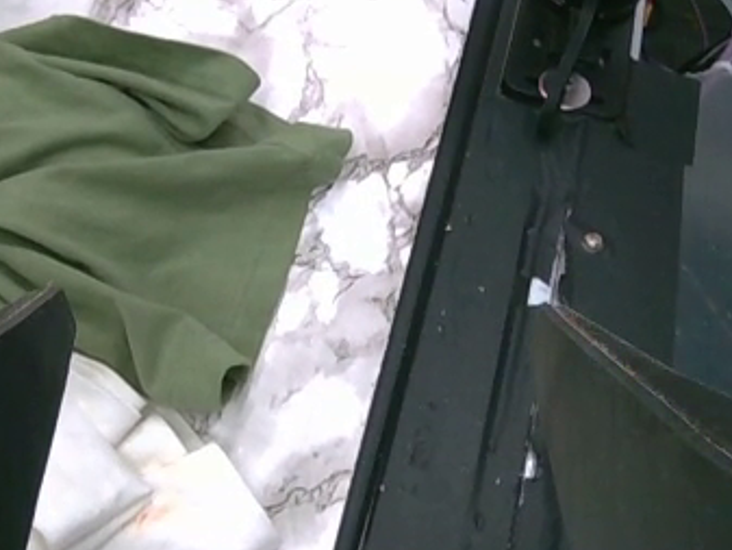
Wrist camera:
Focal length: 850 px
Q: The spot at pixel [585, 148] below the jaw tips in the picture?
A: No.
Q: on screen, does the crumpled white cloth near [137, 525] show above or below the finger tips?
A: The crumpled white cloth near [137, 525] appears below the finger tips in the image.
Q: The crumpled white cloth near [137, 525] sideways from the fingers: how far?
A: 7 centimetres left, roughly.
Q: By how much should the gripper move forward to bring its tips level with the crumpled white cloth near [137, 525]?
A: 4 centimetres forward.
